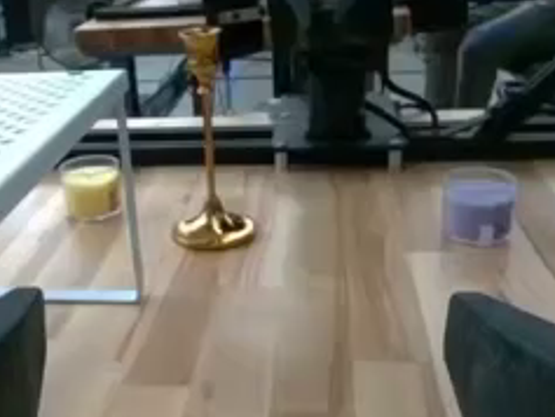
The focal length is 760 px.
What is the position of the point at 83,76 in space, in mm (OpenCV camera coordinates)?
(-122, -82, 462)

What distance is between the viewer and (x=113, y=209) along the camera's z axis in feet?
2.28

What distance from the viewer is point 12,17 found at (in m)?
4.05

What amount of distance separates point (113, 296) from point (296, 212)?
0.681ft

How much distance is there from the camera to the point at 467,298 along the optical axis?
10.6cm

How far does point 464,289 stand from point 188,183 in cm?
32.2

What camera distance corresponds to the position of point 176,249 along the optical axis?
614 millimetres

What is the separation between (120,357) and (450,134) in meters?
0.53

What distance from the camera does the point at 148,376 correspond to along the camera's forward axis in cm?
43.0

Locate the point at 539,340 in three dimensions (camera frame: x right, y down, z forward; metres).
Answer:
(0.030, 0.015, 0.092)

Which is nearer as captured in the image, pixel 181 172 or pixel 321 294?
pixel 321 294

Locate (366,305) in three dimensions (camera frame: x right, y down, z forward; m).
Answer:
(0.056, 0.063, 0.506)

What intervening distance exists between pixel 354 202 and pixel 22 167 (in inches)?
16.94

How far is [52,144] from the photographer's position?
13.46 inches

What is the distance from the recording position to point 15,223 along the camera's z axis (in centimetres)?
67.5

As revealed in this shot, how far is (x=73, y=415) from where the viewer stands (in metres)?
0.40

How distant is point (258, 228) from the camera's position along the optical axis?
0.65 m

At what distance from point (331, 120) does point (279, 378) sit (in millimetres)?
437

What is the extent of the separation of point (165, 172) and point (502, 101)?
14.70 inches
